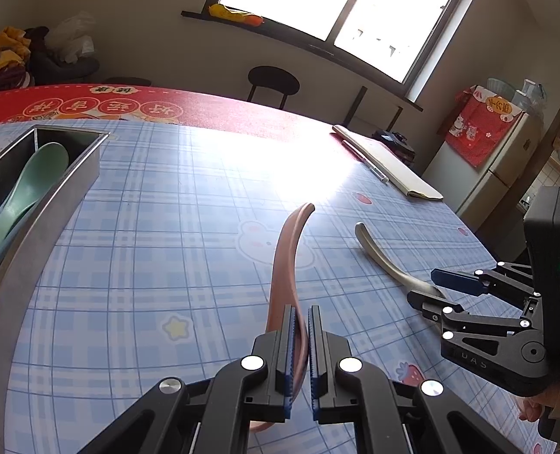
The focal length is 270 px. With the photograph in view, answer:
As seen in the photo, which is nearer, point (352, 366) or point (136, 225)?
point (352, 366)

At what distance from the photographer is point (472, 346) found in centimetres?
12.2

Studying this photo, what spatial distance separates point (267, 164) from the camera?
32.7cm

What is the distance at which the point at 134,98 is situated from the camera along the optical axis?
1.214 feet

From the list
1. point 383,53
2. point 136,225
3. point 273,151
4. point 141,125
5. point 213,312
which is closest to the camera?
point 213,312

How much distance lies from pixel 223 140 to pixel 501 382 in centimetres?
37.9

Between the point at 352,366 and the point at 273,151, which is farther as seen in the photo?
the point at 273,151

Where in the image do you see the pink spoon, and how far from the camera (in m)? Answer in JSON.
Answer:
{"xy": [287, 259], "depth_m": 0.143}

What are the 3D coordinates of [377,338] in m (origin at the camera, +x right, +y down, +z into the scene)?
(0.072, 0.082, 0.176)

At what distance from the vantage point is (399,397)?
0.063 meters

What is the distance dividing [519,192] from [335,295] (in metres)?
2.274

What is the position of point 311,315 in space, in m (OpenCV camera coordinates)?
(0.014, 0.039, 0.112)

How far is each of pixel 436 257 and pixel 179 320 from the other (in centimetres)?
31.9

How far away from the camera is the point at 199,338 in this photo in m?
0.134

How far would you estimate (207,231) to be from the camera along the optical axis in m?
0.201

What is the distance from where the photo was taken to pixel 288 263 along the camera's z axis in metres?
0.141

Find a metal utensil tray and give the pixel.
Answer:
[38, 233]

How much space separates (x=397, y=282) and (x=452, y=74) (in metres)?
1.912

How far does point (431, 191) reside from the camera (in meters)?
0.528
